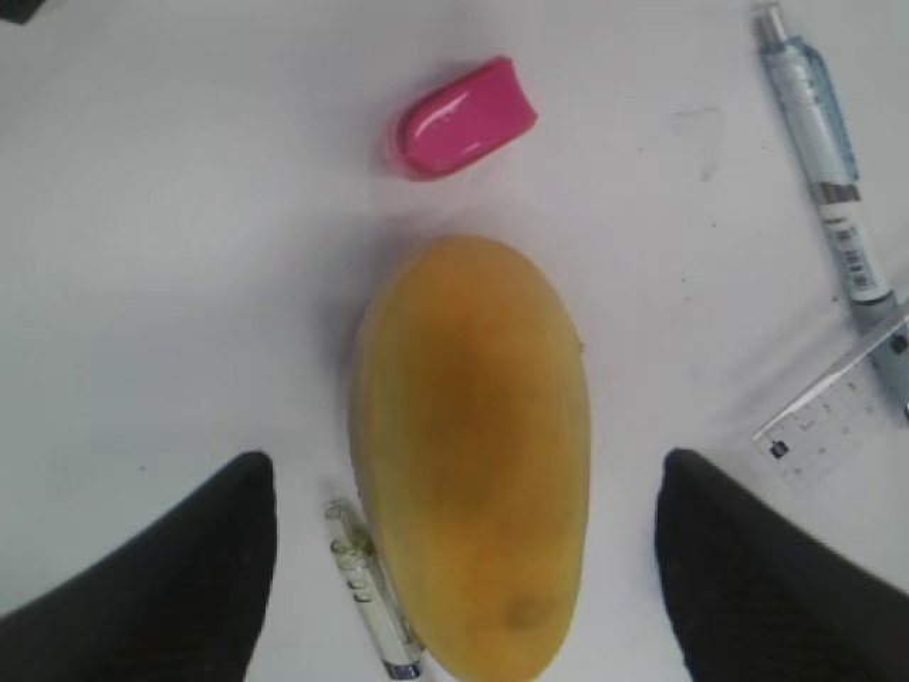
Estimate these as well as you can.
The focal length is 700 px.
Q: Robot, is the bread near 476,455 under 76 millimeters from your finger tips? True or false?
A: True.
